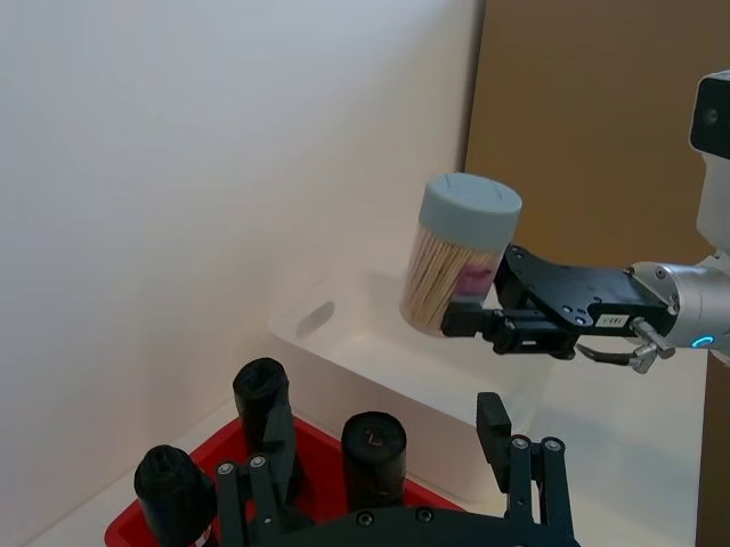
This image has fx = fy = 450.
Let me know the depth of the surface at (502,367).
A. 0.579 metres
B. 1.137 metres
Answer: A. 0.579 metres
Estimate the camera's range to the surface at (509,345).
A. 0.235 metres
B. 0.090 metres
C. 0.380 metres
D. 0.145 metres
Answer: A. 0.235 metres
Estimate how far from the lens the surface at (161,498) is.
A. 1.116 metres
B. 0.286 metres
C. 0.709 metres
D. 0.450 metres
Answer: B. 0.286 metres
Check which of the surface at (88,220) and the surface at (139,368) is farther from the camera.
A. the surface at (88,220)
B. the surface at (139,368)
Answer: B. the surface at (139,368)
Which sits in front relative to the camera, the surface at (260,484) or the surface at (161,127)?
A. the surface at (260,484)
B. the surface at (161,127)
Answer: A. the surface at (260,484)
